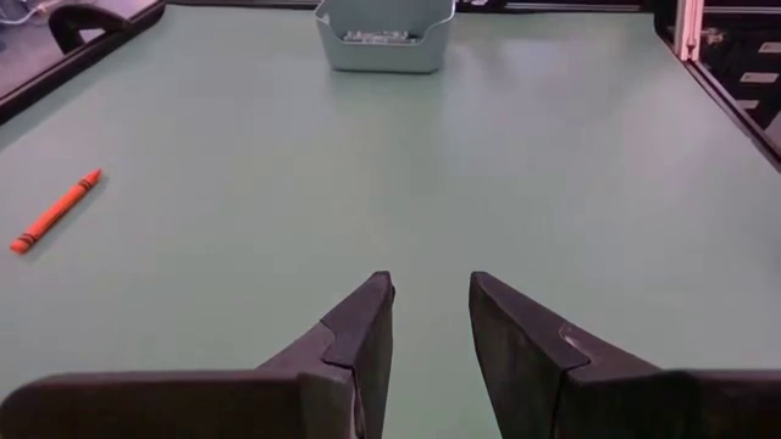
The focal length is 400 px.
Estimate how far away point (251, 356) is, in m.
0.21
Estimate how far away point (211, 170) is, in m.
0.33
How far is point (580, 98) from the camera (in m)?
0.42
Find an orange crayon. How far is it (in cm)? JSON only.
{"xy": [28, 238], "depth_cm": 26.6}
